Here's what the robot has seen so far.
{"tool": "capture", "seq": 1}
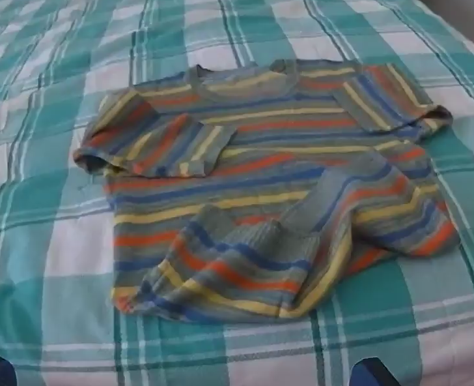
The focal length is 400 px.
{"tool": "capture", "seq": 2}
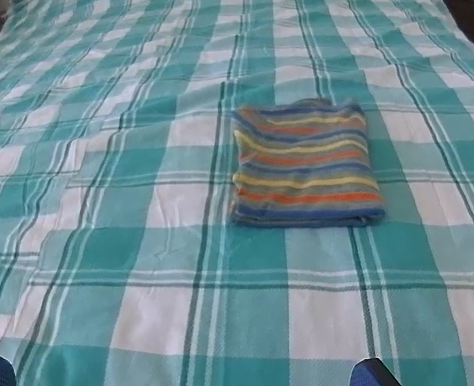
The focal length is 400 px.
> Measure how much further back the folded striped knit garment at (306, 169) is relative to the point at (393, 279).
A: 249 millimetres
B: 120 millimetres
B
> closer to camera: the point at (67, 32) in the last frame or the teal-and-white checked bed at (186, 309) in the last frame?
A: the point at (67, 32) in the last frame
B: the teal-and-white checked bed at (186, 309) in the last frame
B
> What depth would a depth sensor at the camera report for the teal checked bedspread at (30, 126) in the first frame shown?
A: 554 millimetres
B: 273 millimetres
A
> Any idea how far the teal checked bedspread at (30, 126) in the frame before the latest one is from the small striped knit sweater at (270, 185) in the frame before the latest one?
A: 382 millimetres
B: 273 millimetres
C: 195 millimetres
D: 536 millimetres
A
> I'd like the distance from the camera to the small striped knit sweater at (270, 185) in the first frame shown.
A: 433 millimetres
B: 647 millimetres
A
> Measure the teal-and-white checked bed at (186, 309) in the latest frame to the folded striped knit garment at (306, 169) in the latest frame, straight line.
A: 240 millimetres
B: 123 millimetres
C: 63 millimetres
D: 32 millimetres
A
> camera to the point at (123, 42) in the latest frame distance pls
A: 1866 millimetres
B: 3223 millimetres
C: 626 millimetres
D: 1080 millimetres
D
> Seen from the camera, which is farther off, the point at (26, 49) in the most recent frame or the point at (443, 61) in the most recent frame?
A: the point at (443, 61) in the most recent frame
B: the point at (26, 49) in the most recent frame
B
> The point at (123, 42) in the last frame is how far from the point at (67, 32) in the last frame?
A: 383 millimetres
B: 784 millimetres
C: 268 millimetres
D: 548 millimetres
A
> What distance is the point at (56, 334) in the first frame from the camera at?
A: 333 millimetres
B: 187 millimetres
A
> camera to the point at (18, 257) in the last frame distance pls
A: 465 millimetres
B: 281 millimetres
A
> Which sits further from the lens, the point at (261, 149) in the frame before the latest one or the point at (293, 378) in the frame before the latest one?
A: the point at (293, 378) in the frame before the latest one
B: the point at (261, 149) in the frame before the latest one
B
